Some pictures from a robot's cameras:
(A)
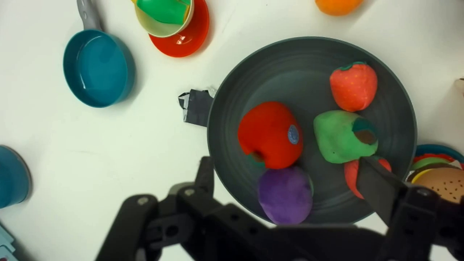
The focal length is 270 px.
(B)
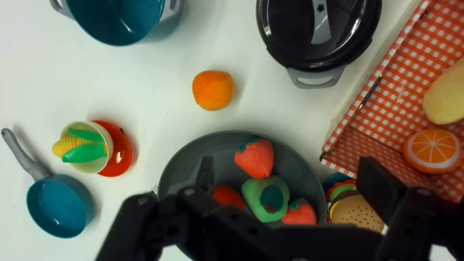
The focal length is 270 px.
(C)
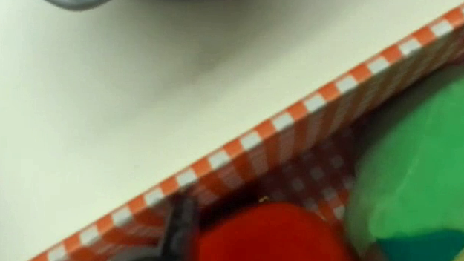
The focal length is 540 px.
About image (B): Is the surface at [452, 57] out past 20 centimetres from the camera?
yes
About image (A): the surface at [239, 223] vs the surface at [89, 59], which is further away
the surface at [89, 59]
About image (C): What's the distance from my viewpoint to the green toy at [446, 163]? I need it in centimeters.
19.2 centimetres
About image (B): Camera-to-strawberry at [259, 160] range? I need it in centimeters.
34.7 centimetres
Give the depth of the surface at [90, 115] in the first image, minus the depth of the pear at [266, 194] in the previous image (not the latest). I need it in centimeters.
11.6 centimetres
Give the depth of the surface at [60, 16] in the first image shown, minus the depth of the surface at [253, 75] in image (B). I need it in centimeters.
5.5 centimetres
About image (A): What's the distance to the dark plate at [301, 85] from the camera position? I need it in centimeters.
34.6 centimetres
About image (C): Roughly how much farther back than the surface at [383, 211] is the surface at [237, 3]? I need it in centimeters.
5.8 centimetres
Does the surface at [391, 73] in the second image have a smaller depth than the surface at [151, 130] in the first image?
yes
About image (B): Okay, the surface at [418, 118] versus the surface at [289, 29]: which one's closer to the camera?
the surface at [289, 29]
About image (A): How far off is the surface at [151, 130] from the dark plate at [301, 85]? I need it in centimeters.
24.0 centimetres
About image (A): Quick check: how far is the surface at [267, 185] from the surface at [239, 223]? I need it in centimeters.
27.0 centimetres
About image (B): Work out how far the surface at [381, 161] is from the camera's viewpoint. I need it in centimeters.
32.0 centimetres
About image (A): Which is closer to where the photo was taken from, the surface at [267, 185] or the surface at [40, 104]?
the surface at [267, 185]
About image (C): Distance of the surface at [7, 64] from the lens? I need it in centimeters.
24.8 centimetres
